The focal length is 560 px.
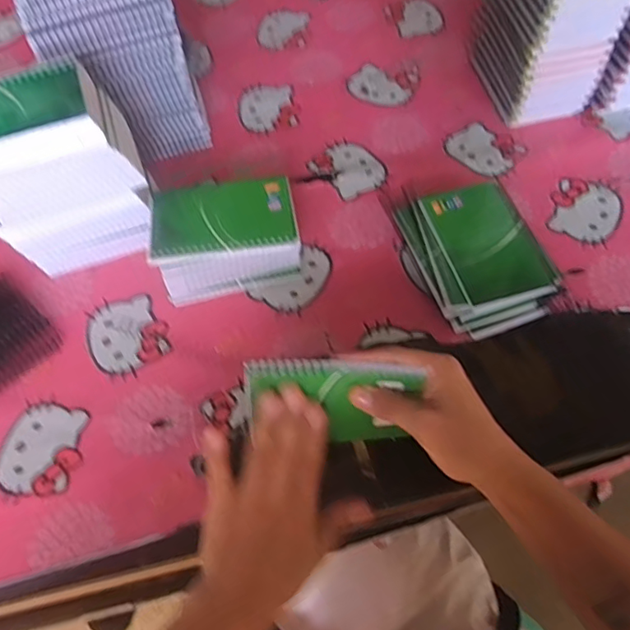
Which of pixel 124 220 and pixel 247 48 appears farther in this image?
pixel 247 48

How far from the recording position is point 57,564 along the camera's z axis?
44.6 cm

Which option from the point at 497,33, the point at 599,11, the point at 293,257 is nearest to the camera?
the point at 293,257

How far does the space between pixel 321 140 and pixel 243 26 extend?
0.25 meters

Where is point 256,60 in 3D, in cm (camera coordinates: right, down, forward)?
(-7.9, -34.2, 74.6)

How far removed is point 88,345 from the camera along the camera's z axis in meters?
0.54

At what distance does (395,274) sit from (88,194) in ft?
1.00

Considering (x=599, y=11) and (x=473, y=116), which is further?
(x=473, y=116)

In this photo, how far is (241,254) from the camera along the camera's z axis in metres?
0.51

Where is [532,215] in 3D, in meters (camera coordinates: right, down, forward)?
(0.232, -0.106, 0.593)

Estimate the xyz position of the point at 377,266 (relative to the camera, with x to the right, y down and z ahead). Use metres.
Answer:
(0.065, -0.050, 0.575)

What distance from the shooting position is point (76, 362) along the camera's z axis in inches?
21.07

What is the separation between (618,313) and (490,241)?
0.483 feet

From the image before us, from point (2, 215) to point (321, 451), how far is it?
354 millimetres

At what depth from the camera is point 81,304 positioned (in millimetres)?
565

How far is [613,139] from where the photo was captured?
649mm

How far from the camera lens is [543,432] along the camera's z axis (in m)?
0.50

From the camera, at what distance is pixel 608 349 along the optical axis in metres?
0.52

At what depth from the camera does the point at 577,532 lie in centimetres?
39.9

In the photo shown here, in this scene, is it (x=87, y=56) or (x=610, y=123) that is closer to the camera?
(x=87, y=56)

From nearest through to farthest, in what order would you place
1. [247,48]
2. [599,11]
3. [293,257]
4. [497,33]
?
[293,257] < [599,11] < [497,33] < [247,48]

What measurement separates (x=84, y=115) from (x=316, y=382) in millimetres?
286

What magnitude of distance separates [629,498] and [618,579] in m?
1.26
